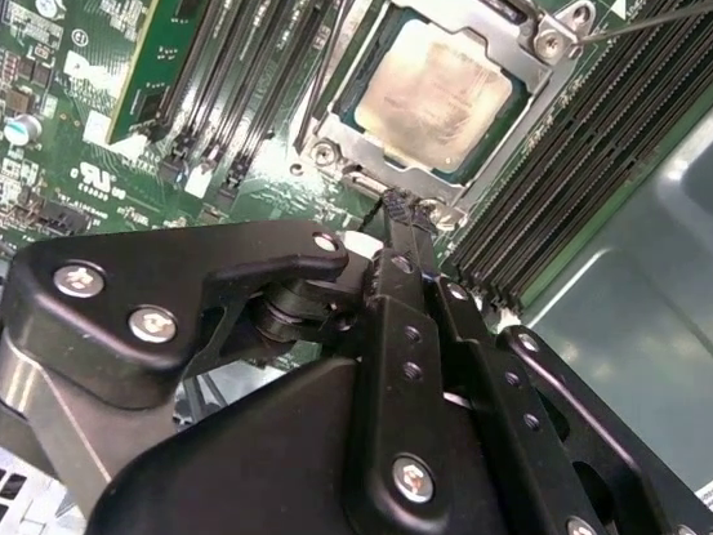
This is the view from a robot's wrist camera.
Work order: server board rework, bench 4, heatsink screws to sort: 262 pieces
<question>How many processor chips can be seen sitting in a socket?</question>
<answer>Just one.</answer>
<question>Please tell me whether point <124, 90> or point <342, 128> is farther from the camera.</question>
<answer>point <342, 128></answer>
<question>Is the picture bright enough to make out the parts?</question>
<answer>Yes, it is well lit and the parts are easy to make out, though there is some glare on the shiny surfaces.</answer>
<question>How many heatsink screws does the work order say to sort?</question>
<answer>The work order says to sort 262 heatsink screws.</answer>
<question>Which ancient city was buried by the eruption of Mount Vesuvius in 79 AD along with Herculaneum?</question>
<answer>Pompeii was buried by that eruption along with Herculaneum.</answer>
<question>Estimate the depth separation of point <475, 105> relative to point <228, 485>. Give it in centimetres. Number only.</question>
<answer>11.3</answer>
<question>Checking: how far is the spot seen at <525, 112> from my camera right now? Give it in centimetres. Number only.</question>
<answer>17.5</answer>
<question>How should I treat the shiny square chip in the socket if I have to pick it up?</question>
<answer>Hold it gently by its edges and avoid touching the contacts underneath.</answer>
